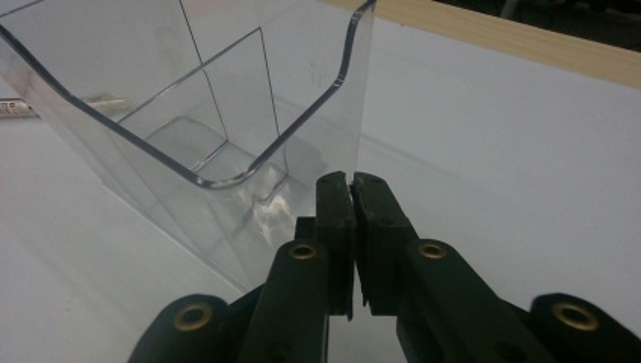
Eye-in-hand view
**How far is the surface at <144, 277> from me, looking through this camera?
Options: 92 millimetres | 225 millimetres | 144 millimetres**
144 millimetres

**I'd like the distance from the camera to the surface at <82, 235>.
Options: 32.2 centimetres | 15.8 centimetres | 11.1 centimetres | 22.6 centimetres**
15.8 centimetres

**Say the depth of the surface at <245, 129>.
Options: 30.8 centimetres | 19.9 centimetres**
19.9 centimetres

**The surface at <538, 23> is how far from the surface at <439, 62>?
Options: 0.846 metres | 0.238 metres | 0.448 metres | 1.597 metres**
1.597 metres

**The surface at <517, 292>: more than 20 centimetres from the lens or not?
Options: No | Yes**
No

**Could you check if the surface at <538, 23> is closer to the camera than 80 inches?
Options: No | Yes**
Yes

